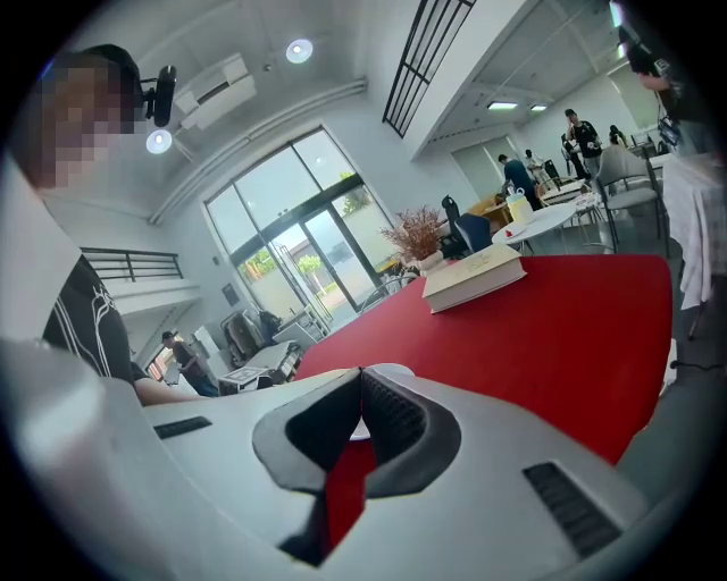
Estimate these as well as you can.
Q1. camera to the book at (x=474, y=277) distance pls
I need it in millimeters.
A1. 306

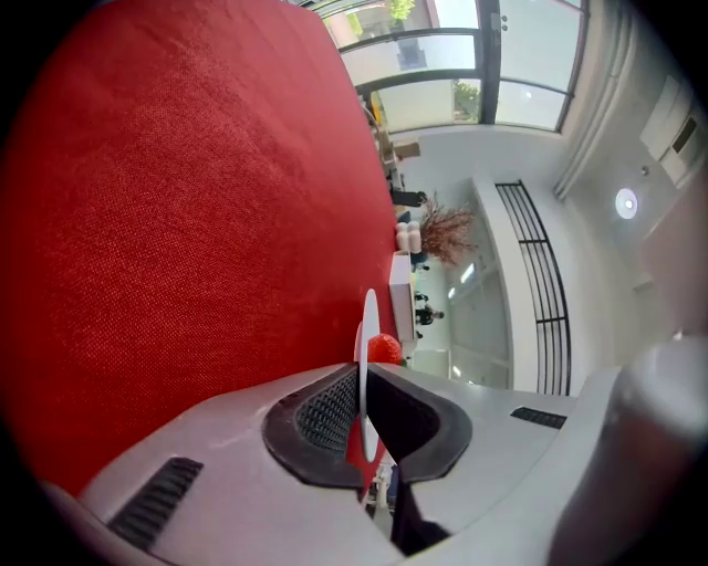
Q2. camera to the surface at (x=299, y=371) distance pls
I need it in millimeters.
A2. 92

